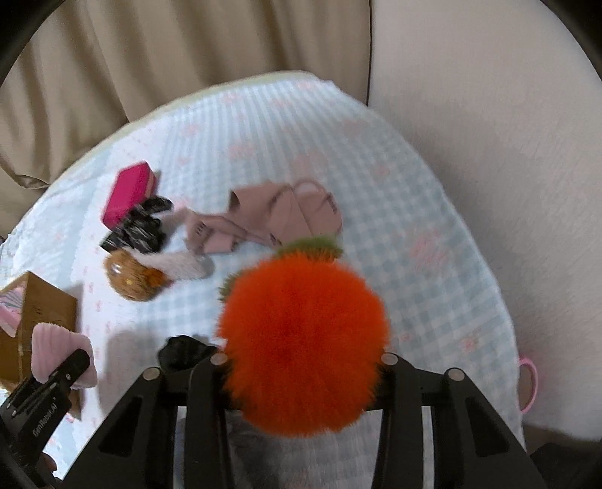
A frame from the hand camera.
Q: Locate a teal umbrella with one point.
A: not found
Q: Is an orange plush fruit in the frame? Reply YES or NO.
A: YES
